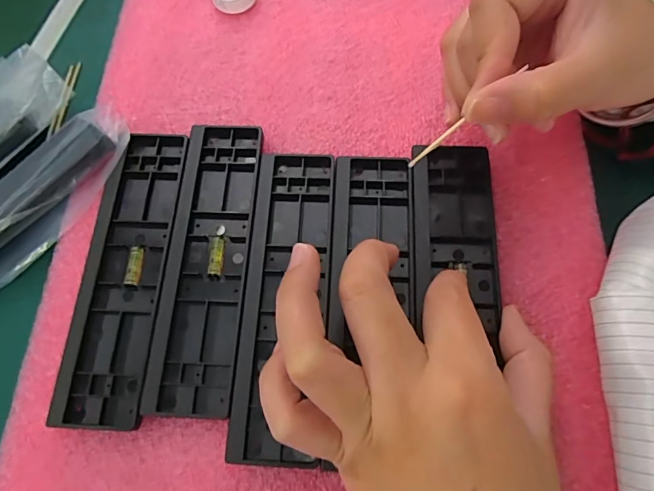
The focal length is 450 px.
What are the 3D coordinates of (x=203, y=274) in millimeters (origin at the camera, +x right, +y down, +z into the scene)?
(-65, 15, 239)

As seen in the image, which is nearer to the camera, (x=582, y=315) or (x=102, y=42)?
(x=582, y=315)

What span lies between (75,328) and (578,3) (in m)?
0.272

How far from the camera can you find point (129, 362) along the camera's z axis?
22.4cm

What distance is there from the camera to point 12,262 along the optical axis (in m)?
0.257

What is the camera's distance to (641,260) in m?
0.203

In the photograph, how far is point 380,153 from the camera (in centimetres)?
26.7

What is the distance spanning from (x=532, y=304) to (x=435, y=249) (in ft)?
0.181

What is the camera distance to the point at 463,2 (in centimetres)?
30.9

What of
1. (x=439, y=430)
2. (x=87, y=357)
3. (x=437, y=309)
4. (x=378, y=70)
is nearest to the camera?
(x=439, y=430)

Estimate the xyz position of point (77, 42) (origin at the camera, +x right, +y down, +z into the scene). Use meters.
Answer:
(-0.181, -0.147, 0.328)

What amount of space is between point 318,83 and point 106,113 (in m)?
0.131

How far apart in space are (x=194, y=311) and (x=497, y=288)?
6.11 inches

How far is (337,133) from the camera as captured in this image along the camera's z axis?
0.272 metres

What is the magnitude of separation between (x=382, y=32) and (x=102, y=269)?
226mm

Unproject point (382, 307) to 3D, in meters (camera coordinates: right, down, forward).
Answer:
(0.020, 0.022, 0.163)

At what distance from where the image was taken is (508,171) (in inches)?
10.17

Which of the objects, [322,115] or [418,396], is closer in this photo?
[418,396]

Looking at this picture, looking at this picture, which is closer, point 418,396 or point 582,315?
point 418,396

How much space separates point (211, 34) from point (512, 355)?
268 mm

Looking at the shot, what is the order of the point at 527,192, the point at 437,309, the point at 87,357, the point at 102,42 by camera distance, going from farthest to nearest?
1. the point at 102,42
2. the point at 527,192
3. the point at 87,357
4. the point at 437,309

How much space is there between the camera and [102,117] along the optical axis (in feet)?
0.897

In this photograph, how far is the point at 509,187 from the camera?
25.6 centimetres
